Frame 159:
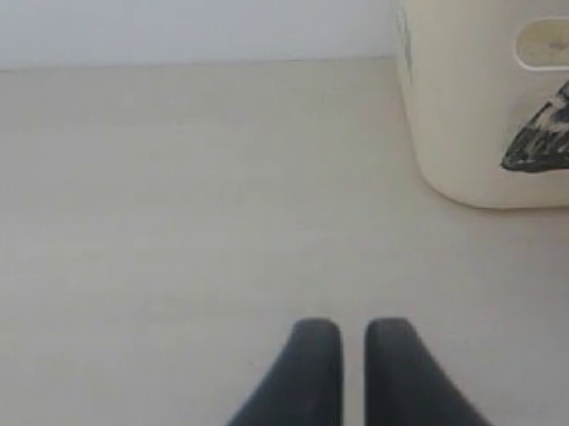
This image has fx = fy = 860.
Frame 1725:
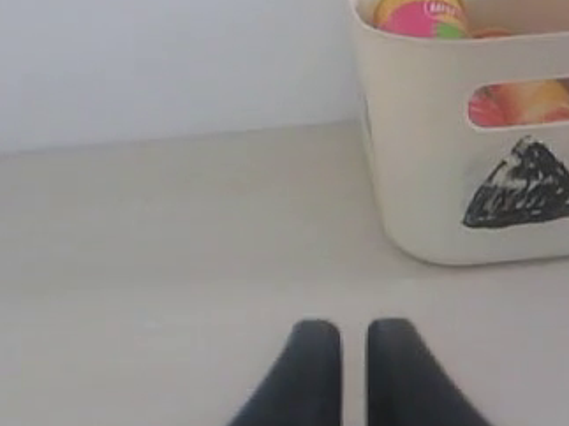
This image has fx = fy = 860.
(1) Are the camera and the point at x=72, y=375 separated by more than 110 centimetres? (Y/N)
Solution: N
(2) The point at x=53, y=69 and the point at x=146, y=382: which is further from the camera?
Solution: the point at x=53, y=69
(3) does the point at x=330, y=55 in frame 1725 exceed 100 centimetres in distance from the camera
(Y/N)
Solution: N
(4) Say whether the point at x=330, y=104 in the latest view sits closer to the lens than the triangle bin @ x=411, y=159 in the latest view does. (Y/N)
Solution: N
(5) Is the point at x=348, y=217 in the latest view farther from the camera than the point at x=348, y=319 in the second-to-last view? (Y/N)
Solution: Y
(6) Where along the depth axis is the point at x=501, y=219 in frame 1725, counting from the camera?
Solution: 47.0 centimetres
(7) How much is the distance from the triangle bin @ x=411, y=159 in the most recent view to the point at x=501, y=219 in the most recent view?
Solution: 6.1 centimetres
